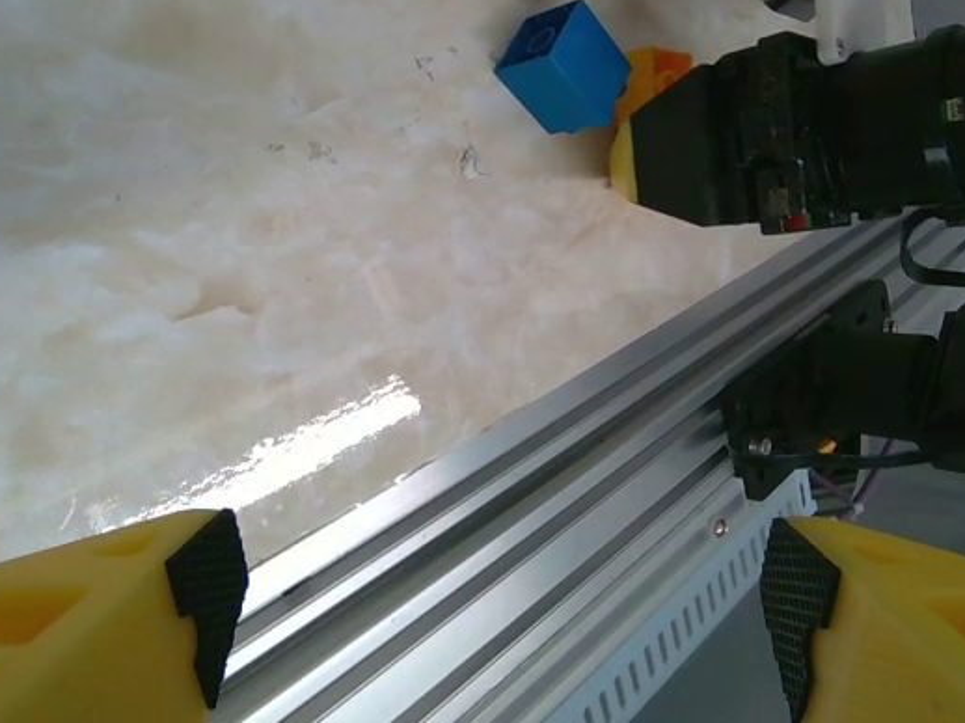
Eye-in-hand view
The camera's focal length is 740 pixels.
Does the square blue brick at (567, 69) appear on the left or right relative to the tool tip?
right
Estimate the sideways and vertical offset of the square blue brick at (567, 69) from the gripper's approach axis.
right 24 mm / up 22 mm
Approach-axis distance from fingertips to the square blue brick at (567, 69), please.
216 mm
